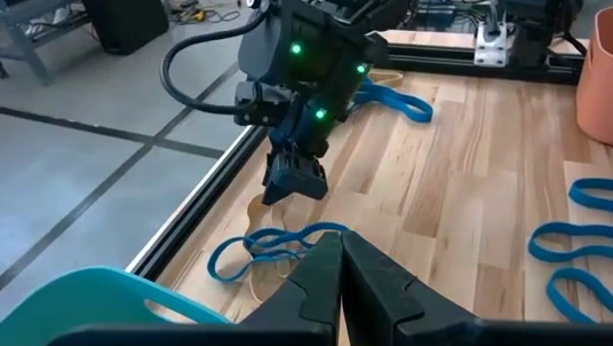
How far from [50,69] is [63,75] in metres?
0.251

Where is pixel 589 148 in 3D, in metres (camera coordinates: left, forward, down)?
(-0.373, 0.482, -0.032)

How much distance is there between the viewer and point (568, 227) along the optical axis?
15.07 inches

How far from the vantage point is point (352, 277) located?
0.083 meters

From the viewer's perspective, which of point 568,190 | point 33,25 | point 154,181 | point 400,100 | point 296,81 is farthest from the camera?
point 33,25

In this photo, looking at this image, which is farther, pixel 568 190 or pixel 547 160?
pixel 547 160

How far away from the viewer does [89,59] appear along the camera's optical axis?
3388 millimetres

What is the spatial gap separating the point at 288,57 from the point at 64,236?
1.844 meters

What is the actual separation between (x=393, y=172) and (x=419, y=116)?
12.8 cm

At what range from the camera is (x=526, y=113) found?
0.552 meters

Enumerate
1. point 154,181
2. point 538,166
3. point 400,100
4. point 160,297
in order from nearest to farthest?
point 160,297
point 538,166
point 400,100
point 154,181

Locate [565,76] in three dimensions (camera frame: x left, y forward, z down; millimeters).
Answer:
(-418, 594, -156)

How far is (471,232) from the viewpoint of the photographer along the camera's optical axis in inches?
15.87

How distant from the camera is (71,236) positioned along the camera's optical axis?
1714mm

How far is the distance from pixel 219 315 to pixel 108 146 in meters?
2.360

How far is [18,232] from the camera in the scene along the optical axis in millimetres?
1775

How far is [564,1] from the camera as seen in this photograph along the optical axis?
52.7 centimetres

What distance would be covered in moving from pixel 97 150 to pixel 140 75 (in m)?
1.012

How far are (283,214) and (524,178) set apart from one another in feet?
0.993

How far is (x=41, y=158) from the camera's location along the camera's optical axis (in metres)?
2.252

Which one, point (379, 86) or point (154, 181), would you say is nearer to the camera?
point (379, 86)

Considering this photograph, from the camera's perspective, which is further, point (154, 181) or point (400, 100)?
point (154, 181)

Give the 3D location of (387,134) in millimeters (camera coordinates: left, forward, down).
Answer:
(-121, 556, -57)
